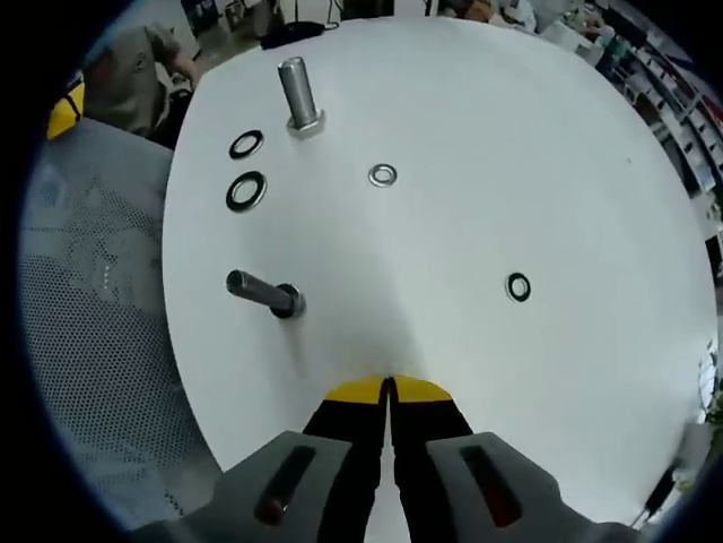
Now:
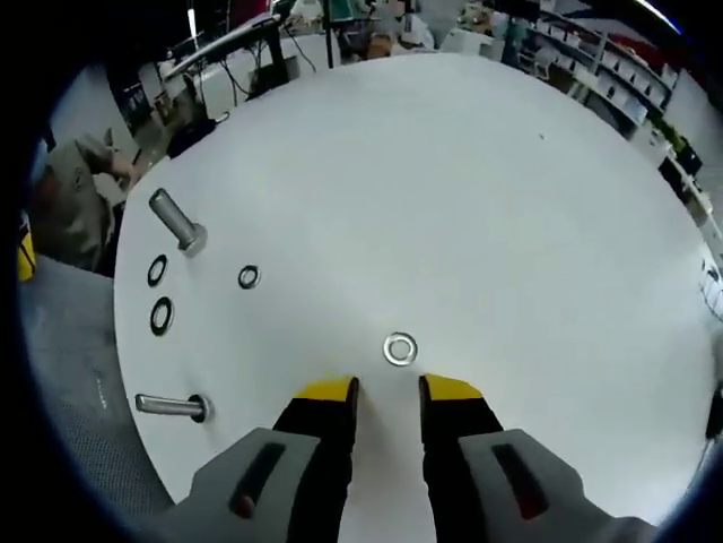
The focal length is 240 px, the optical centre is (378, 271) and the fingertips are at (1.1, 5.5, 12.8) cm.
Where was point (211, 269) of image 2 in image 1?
[330, 157]
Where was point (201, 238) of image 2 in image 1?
[320, 122]
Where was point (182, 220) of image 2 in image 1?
[306, 97]
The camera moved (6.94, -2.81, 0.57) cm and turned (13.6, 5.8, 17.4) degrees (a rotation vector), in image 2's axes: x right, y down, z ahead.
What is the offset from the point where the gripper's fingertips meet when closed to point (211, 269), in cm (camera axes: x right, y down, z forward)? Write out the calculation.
Match in image 1: (330, 157)
Lens distortion: too large to triangulate
Depth by eye ≈ 16.7 cm
Right of the camera ≈ -14.1 cm
Down from the camera ≈ -0.1 cm
From the fingertips = (right, down, depth) - fingertips = (-14.1, -0.1, 16.7) - (1.1, 5.5, 12.8) = (-15.2, -5.6, 3.9) cm
If I closed now, would that point be between the fingertips? no
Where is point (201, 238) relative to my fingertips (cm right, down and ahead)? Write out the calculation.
Match in image 1: (320, 122)
Lens distortion: too large to triangulate
Depth by eye ≈ 17.3 cm
Right of the camera ≈ -16.1 cm
Down from the camera ≈ -3.0 cm
From the fingertips = (right, down, depth) - fingertips = (-16.1, -3.0, 17.3) - (1.1, 5.5, 12.8) = (-17.2, -8.5, 4.5) cm
If I closed now, would that point be between the fingertips? no
